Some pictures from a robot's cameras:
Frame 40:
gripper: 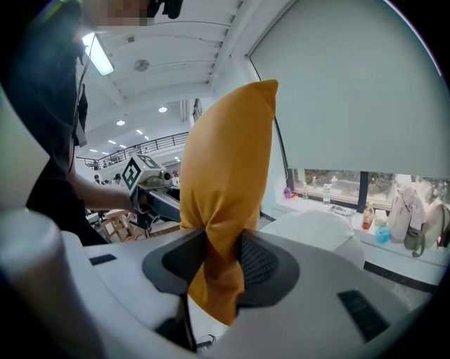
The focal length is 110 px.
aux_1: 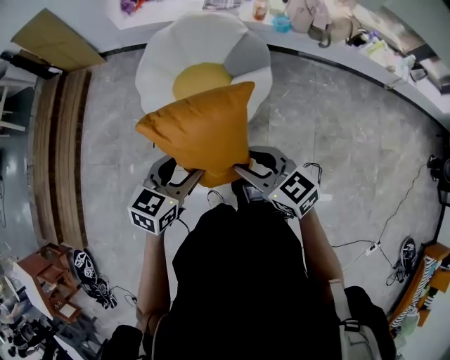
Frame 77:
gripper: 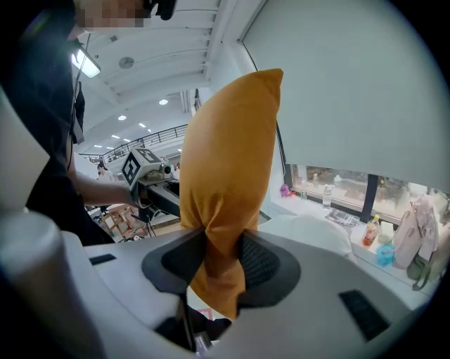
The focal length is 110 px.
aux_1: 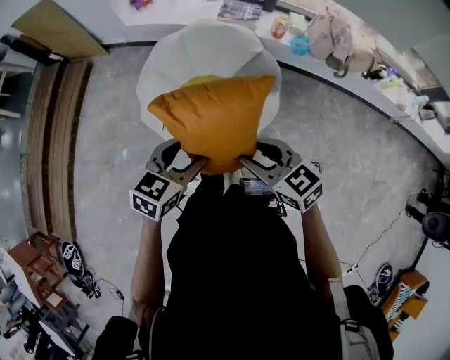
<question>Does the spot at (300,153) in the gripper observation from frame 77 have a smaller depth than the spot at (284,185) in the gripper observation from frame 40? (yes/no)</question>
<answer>Yes.</answer>
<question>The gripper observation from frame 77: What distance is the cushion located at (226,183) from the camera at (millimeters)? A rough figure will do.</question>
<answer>95 millimeters.</answer>
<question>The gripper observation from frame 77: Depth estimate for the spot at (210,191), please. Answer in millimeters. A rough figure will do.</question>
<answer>99 millimeters.</answer>
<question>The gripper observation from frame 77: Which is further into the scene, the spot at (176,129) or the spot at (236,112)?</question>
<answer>The spot at (176,129).</answer>
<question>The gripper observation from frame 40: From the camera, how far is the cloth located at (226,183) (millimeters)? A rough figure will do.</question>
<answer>94 millimeters.</answer>
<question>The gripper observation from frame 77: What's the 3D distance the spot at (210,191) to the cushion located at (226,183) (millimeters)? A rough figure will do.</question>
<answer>17 millimeters.</answer>
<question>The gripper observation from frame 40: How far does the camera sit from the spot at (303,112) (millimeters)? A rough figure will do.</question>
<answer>869 millimeters.</answer>
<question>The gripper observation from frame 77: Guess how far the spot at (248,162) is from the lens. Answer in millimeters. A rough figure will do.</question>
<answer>94 millimeters.</answer>
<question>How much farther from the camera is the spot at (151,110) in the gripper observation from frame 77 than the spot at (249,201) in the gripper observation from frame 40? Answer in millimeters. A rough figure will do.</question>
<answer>4525 millimeters.</answer>
